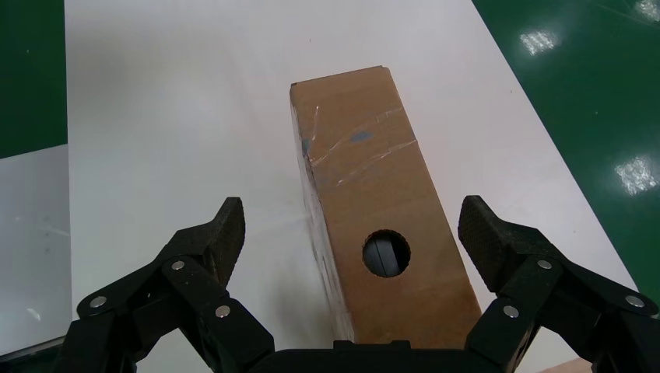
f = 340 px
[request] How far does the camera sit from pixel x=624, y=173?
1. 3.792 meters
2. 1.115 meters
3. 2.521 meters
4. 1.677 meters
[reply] 2.
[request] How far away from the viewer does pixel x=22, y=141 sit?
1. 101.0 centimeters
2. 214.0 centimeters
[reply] 1.
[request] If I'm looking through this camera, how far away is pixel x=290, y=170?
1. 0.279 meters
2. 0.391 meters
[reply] 2.
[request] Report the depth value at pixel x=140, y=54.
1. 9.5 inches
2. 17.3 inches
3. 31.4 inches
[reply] 2.
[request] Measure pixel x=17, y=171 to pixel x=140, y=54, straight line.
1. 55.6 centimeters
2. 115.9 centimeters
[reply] 1.
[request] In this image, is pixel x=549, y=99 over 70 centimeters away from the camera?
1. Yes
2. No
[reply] 1.
